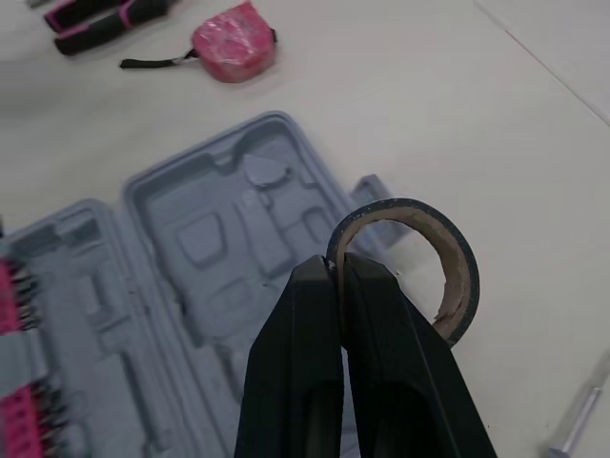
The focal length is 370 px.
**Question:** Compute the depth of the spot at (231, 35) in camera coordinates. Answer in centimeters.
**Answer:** 28.2 centimeters

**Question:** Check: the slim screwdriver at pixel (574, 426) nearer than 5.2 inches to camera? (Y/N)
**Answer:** N

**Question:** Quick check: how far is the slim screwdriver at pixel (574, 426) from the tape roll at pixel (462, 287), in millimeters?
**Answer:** 166 millimeters

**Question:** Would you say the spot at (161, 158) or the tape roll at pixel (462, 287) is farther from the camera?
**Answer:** The spot at (161, 158)

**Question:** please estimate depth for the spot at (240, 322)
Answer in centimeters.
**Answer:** 20.9 centimeters

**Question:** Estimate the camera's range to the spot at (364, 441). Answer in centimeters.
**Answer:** 7.0 centimeters

